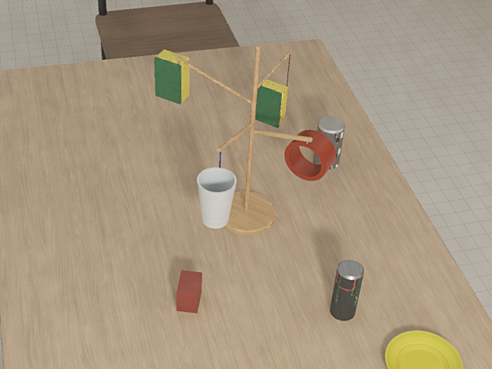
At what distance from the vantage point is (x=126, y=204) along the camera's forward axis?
77.61 inches

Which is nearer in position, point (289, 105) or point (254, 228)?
point (254, 228)

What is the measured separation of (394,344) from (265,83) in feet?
2.087

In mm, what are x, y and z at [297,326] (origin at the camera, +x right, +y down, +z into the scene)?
(104, 287, 1728)

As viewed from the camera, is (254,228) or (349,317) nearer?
(349,317)

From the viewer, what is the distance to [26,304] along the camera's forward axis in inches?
68.19

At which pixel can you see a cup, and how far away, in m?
(216, 201), 1.674 m

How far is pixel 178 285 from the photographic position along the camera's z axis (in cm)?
171.5

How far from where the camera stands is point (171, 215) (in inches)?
76.80

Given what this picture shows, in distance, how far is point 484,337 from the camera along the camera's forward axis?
68.18 inches

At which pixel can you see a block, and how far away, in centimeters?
(189,291), 170.4 centimeters

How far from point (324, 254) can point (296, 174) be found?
20.2 centimetres

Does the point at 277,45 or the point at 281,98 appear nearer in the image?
the point at 281,98

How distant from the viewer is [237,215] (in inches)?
76.46

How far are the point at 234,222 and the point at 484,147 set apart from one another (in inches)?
64.37

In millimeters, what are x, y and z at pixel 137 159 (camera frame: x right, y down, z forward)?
(-265, -61, 2093)

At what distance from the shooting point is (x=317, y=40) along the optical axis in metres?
2.551

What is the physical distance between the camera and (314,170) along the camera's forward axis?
1.816m

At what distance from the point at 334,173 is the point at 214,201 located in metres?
0.508
